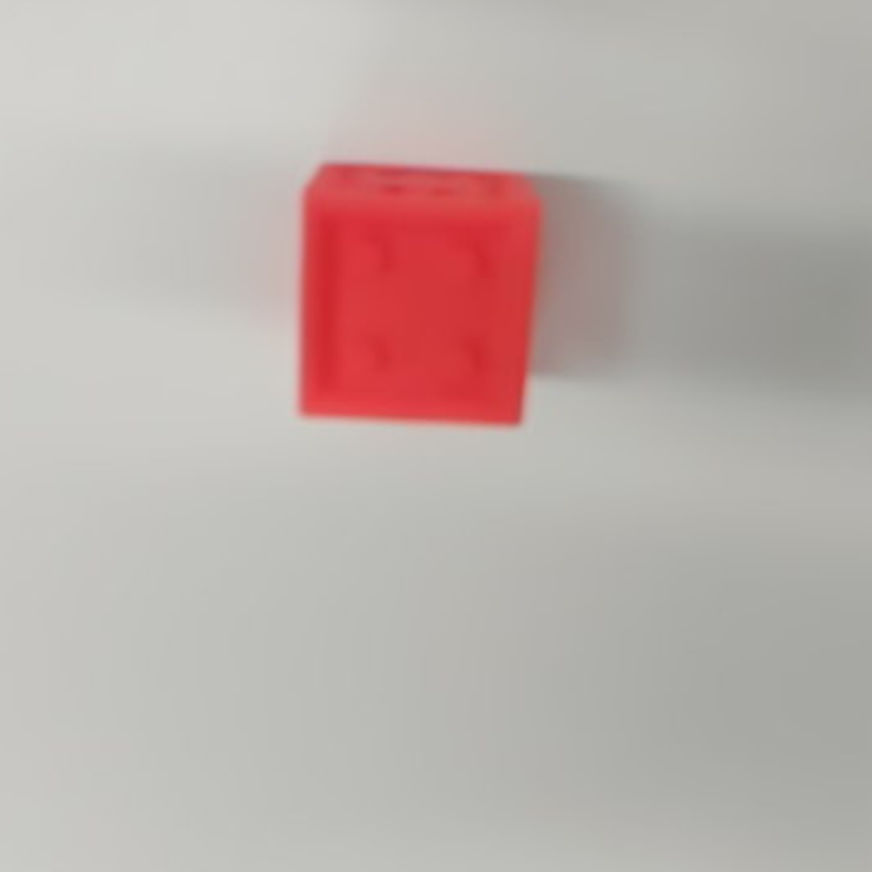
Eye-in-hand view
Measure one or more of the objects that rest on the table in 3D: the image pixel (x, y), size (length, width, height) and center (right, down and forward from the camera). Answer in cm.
1. red toy block: [419, 284]; [5.5, 5.2, 5.2]; [-0.4, -3.8, 30.7] cm

